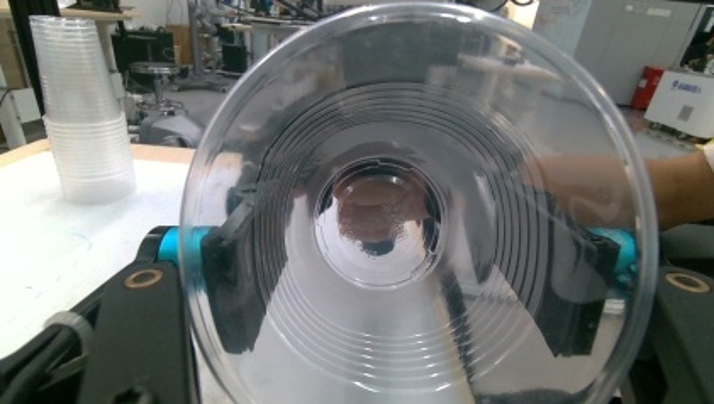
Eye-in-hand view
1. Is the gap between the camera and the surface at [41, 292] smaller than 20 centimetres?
No.
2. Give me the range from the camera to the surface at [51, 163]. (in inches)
18.5 inches.
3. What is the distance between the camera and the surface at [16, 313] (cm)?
25.3 centimetres.
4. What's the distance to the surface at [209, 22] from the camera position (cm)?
385.4 centimetres.
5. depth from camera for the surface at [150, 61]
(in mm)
2952 millimetres.
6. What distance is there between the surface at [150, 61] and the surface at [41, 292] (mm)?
3270 millimetres.
